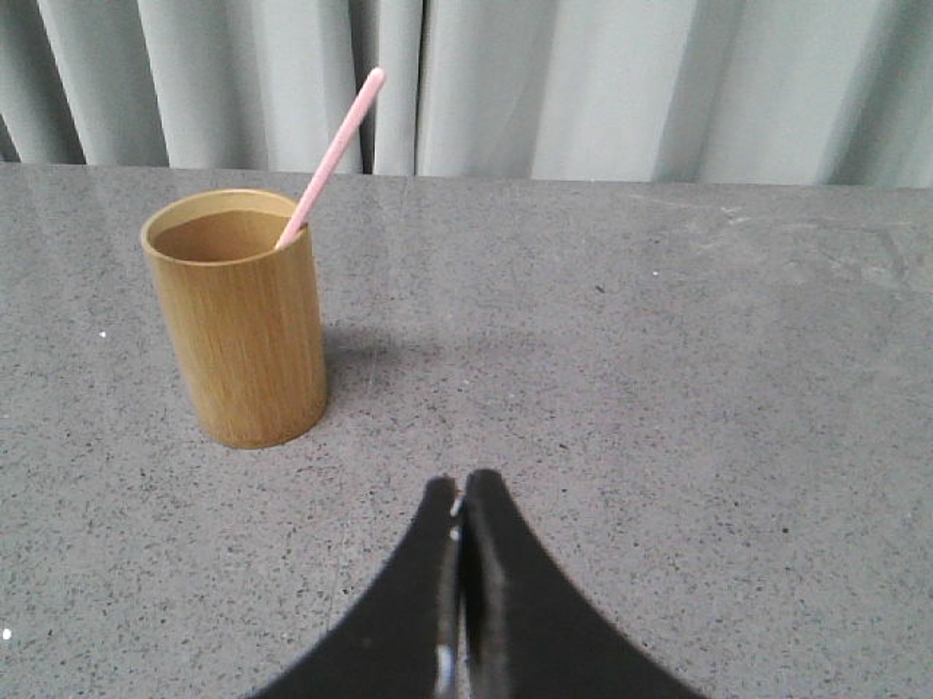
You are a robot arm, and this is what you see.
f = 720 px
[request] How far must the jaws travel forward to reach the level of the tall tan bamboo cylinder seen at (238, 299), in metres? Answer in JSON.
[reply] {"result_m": 0.237}
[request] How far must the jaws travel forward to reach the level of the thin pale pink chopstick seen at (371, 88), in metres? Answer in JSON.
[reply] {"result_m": 0.245}
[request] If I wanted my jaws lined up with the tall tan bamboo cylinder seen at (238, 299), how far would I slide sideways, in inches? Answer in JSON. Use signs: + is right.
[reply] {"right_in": -4.5}
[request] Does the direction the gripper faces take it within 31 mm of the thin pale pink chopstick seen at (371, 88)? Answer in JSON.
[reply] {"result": false}
